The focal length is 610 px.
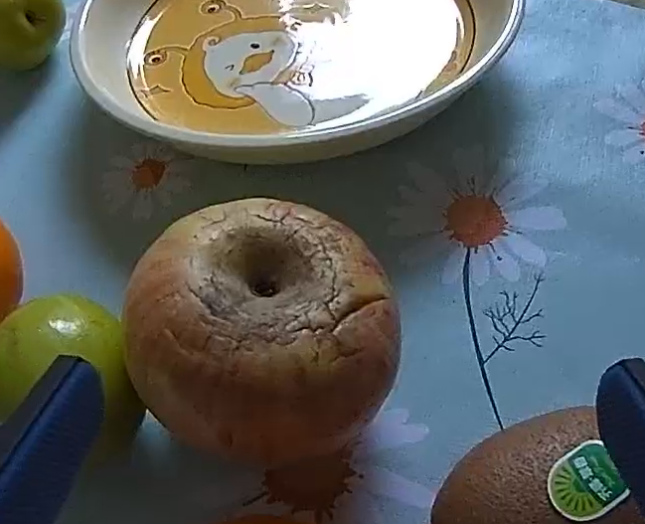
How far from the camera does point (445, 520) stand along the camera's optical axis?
0.14 m

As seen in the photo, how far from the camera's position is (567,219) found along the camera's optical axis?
0.21 metres

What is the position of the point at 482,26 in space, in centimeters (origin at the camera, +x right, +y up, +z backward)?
(7.0, 10.3, -24.8)

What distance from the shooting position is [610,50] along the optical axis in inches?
9.96

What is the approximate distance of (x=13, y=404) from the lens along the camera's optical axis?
0.477 ft

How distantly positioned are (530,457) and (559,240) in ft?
0.31

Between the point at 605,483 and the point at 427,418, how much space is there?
2.46 inches

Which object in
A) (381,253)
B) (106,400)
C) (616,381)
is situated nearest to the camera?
(616,381)

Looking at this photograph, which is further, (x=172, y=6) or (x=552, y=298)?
(x=172, y=6)

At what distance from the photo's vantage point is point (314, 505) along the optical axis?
0.556 feet

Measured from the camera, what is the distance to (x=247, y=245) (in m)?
0.15

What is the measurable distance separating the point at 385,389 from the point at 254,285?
0.133 ft

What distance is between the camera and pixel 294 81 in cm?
25.0

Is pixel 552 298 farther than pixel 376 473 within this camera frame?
Yes

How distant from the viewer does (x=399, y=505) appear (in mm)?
167

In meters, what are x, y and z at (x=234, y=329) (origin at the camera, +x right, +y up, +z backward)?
(-0.019, -0.015, -0.132)

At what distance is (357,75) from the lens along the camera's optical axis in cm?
24.8

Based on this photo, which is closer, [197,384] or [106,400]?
[197,384]

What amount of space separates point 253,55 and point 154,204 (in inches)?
3.28

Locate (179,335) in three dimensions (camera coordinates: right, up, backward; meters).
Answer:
(-0.032, -0.017, -0.133)

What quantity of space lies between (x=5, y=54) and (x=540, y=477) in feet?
0.95

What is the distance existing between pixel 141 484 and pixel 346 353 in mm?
89

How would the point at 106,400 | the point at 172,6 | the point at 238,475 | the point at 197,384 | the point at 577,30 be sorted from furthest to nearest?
the point at 172,6
the point at 577,30
the point at 238,475
the point at 106,400
the point at 197,384
